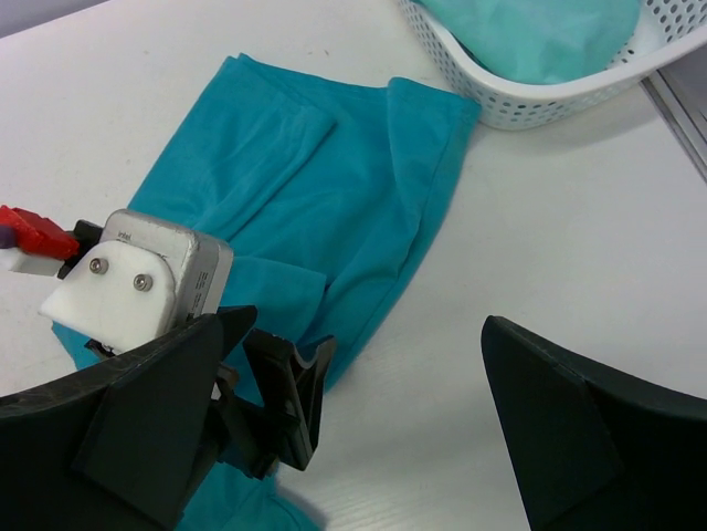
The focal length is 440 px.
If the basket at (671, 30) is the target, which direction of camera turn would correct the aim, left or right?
right
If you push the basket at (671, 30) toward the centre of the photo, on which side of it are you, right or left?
right
